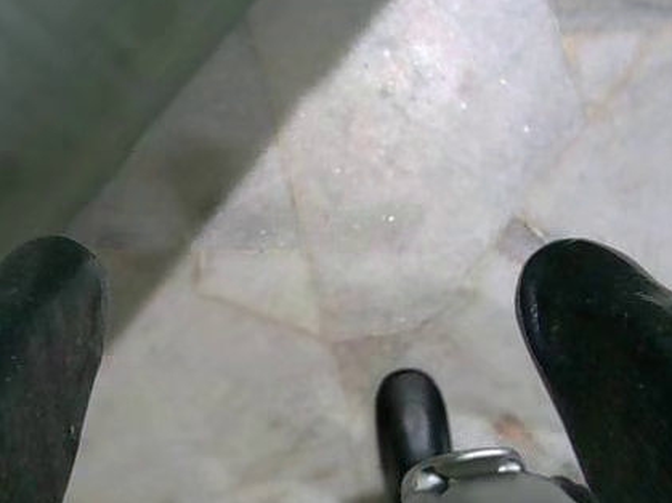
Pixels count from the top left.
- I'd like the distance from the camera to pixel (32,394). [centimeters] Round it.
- I'd estimate 7 cm.
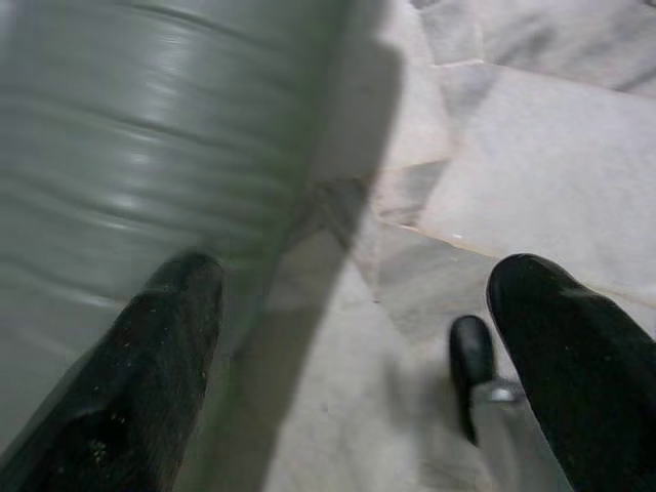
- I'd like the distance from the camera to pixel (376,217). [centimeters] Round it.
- I'd estimate 70 cm.
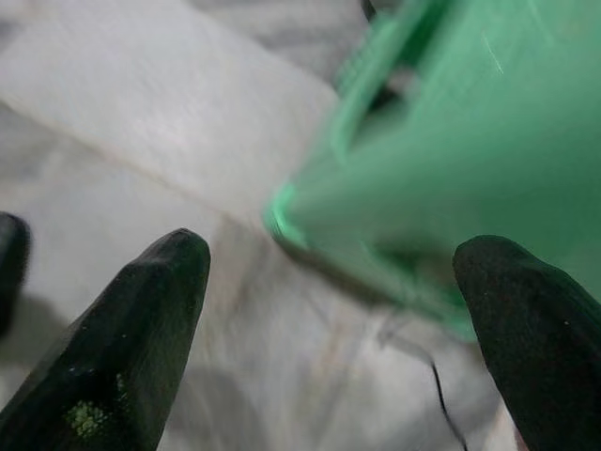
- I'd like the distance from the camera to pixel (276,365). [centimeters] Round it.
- I'd estimate 66 cm.
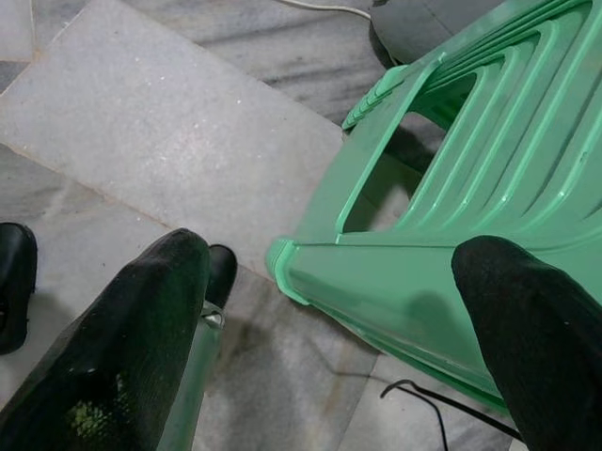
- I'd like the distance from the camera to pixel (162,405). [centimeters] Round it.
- I'd estimate 7 cm.
